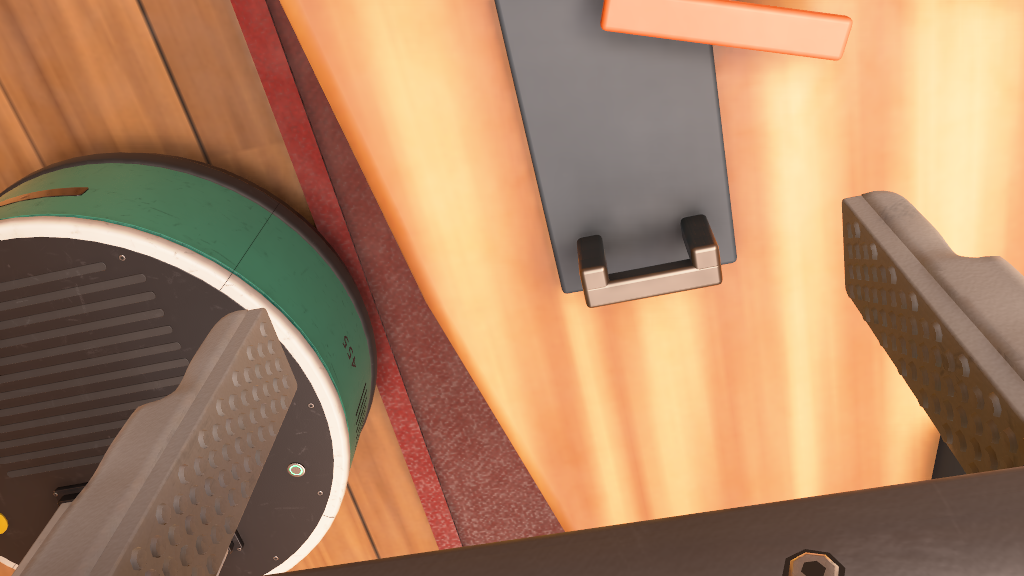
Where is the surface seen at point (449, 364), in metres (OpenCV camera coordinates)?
(-0.092, 0.113, 1.238)

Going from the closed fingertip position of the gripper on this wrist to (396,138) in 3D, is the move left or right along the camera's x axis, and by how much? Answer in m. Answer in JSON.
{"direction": "left", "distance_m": 0.051}

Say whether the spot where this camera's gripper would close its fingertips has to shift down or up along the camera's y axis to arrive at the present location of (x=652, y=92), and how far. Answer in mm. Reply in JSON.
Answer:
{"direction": "up", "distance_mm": 71}

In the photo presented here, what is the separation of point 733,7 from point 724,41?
0.035 ft

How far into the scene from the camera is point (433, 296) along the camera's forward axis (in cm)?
35.1

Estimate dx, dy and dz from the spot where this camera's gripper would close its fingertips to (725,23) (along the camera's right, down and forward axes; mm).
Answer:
(61, -87, 105)

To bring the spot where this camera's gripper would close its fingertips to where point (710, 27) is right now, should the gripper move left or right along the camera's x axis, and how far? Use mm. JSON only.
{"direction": "right", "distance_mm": 56}

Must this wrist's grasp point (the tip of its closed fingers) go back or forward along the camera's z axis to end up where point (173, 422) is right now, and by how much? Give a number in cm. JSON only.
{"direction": "back", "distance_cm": 3.0}

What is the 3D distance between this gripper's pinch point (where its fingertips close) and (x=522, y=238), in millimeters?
172

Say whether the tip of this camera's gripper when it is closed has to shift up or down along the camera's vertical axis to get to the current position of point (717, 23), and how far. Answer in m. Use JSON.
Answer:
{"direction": "up", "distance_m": 0.087}

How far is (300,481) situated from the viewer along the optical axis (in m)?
1.028

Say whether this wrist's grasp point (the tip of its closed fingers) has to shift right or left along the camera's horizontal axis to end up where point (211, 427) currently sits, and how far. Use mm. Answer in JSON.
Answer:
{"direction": "left", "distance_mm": 57}

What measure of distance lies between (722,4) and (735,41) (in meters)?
0.013

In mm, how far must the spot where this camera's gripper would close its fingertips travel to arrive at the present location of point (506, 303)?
186

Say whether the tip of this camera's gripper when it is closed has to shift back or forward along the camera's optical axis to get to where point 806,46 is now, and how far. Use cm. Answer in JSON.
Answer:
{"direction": "forward", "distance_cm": 10.8}

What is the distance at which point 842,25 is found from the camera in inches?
10.58

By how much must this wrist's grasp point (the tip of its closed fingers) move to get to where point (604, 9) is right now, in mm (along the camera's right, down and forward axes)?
(22, -91, 105)

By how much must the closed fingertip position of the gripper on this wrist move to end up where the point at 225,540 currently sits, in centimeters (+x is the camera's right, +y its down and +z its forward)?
(-5.4, 3.9, -2.9)

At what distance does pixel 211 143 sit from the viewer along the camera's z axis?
43.41 inches

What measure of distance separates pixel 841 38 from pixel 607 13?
0.249 feet
